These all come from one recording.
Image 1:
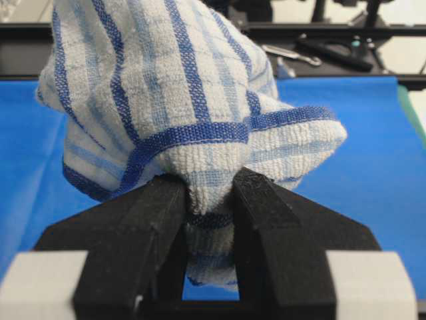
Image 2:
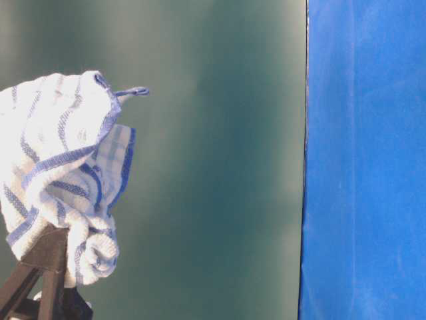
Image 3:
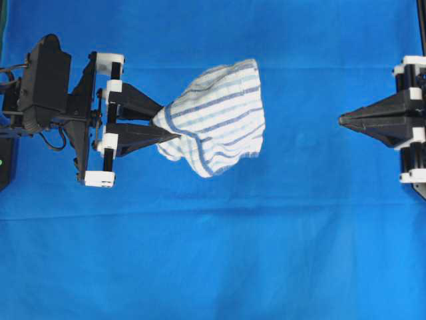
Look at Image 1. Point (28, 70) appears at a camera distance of 739 mm.
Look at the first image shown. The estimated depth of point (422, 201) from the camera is 507 mm.
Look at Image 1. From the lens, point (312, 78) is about 671 mm away.
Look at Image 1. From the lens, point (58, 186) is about 523 mm away.
